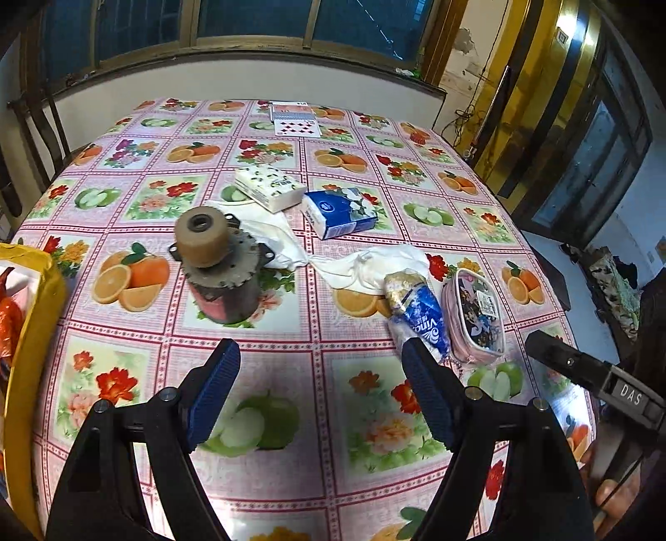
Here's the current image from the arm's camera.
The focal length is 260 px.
| camera proximity point (425,119) vs point (178,102) | point (178,102) |
| point (469,221) depth value | 0.360 m |
| depth gap point (328,357) vs point (350,450) | 0.044 m |
| direct distance point (425,119)–point (292,109) | 1.116 m |
| measured depth of point (292,109) | 0.475 m |
| 3D dist point (322,136) to point (469,221) | 0.312 m |
